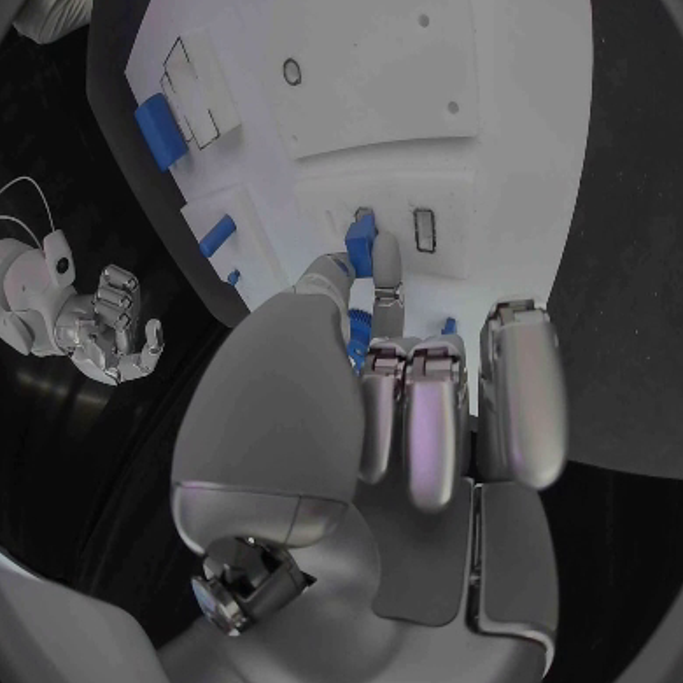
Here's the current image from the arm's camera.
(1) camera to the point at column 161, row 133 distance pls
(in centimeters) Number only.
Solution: 15.1
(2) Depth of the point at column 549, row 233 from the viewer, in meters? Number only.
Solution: 0.087
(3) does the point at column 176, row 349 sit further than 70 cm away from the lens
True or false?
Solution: True.
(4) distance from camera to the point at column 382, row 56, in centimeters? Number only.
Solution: 7.0
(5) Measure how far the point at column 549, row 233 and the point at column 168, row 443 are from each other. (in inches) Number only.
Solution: 52.1
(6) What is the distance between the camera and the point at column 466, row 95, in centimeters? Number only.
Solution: 6.7
